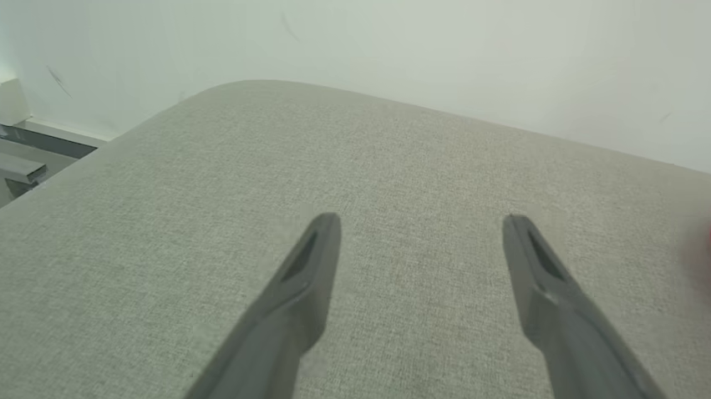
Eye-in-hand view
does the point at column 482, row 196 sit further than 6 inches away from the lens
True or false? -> true
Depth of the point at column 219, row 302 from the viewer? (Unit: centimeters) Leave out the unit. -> 21.5
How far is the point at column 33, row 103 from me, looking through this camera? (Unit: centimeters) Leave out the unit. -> 86.3
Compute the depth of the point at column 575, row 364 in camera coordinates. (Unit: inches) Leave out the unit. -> 2.5
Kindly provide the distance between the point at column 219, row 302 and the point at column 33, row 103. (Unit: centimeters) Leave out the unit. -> 89.5
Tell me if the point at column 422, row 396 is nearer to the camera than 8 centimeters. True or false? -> false
